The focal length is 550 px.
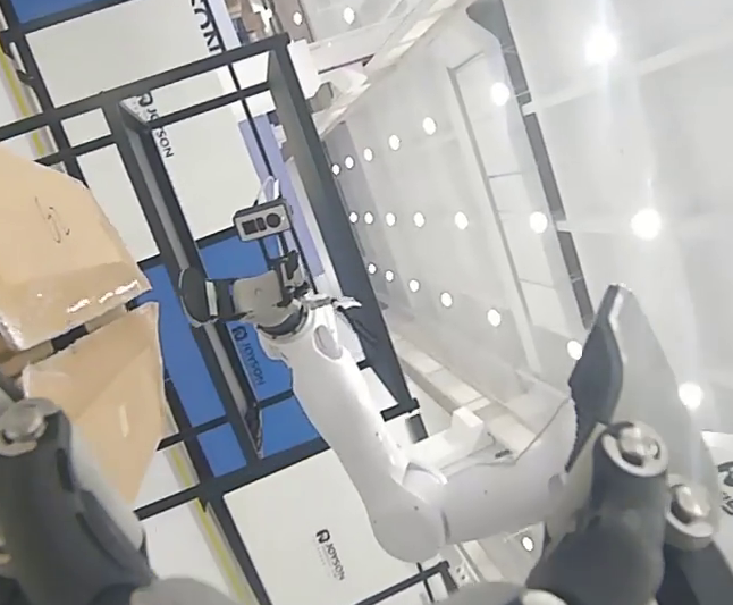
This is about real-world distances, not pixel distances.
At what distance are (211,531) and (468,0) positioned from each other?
16.188ft

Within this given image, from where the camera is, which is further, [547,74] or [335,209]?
[547,74]

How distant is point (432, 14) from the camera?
5.05m

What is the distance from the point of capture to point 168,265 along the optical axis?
1.01 m

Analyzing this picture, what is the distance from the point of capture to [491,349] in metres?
6.66

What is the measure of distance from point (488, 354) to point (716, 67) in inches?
154.27

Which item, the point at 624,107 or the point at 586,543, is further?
the point at 624,107

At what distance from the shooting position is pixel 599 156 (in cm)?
466.3

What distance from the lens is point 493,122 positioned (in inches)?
213.37

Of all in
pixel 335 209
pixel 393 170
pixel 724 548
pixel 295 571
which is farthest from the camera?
pixel 393 170

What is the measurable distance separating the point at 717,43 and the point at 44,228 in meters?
4.50

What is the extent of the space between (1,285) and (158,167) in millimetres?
1154

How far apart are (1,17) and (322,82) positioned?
395.5cm

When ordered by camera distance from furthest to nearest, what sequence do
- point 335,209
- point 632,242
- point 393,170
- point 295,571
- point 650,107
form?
point 393,170, point 632,242, point 650,107, point 295,571, point 335,209

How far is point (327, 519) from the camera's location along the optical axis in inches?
128.71

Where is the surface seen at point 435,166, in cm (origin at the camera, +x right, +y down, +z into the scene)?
(80.1, -158.9, 630.9)

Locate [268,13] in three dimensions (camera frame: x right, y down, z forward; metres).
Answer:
(-1.115, -3.294, 5.919)

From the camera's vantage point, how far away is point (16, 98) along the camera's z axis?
2.69 meters

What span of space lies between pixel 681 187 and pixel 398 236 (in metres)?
3.51

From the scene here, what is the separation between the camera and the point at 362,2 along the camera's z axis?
570.1cm

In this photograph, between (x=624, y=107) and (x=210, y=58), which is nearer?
(x=210, y=58)

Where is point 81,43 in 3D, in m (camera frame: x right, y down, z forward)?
(-1.534, -1.388, 2.734)

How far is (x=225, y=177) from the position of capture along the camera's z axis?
3.03 metres
